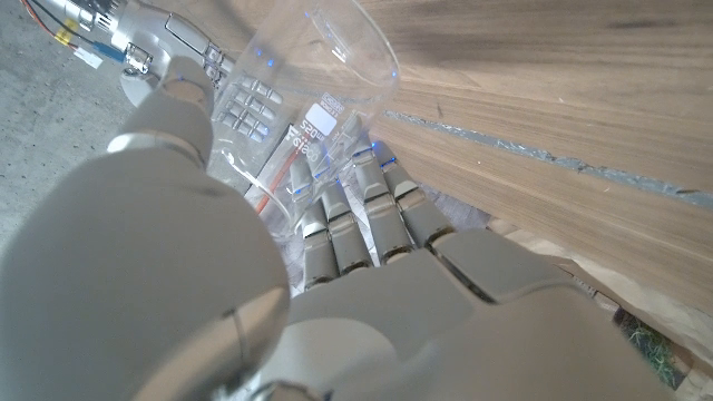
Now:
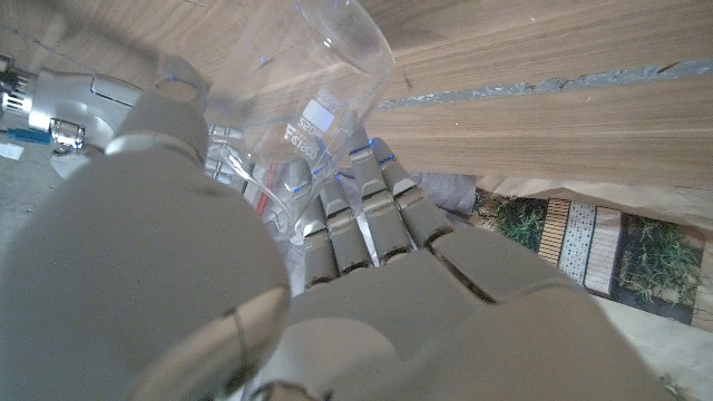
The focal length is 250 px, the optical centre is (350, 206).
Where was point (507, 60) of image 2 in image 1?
[532, 126]
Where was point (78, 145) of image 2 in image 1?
[144, 70]
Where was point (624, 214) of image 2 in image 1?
[621, 310]
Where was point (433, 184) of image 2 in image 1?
[448, 207]
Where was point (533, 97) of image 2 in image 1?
[553, 167]
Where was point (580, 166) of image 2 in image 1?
[593, 247]
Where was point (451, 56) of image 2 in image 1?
[482, 103]
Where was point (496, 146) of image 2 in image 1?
[513, 196]
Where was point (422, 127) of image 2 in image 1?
[447, 153]
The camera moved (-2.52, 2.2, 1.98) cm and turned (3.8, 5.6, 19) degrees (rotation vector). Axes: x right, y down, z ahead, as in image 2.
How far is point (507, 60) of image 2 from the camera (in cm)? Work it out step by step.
Same point in image 1: (532, 126)
Lens distortion: small, but non-square pixels can throw off triangulation
Depth ≈ 21.3 cm
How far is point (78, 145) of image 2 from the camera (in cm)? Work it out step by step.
Same point in image 1: (144, 70)
Lens distortion: small, but non-square pixels can throw off triangulation
Depth ≈ 26.8 cm
